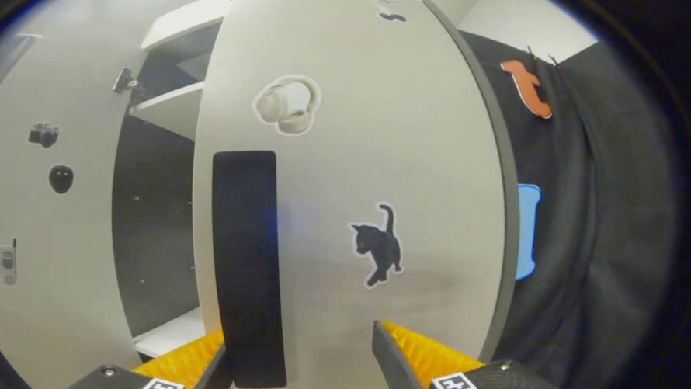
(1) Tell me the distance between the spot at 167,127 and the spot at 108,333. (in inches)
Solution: roughly 16.5 inches
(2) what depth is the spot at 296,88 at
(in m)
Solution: roughly 0.161 meters
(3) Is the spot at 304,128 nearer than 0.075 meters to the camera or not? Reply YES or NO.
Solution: NO
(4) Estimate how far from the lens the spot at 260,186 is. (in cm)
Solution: roughly 11.1 centimeters
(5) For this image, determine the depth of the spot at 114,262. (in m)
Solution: roughly 0.222 meters
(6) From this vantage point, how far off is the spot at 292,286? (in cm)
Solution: roughly 14.0 centimeters
